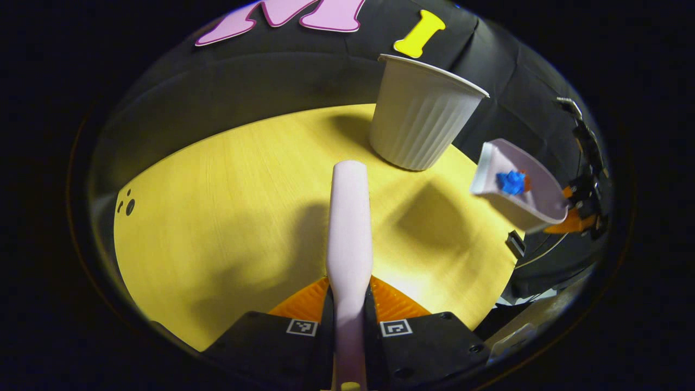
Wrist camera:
how far apart the surface at column 425, row 314 and the small pale broom located at column 348, row 217
(in centimeters) Use a full sentence.
The direct distance between the surface at column 425, row 314 and the small pale broom located at column 348, row 217 works out to 9.4 cm.
Estimate depth: the small pale broom located at column 348, row 217. (in centimeters) Use a full sentence.
The small pale broom located at column 348, row 217 sits 12.8 cm from the camera.
What's the extra depth of the surface at column 351, row 180 beyond the surface at column 384, row 296 in centimeters? Use a full sentence.
The difference in camera distance, the surface at column 351, row 180 minus the surface at column 384, row 296, is 4.9 cm.
nearer the camera? the surface at column 364, row 302 or the surface at column 425, row 314
Use a full sentence.
Weighing the surface at column 364, row 302 against the surface at column 425, row 314 for camera distance, the nearer is the surface at column 425, row 314.
What depth does the camera see the surface at column 359, row 311 at in centimeters? Use a full sentence.
Relative to the camera, the surface at column 359, row 311 sits at a depth of 9.1 cm.
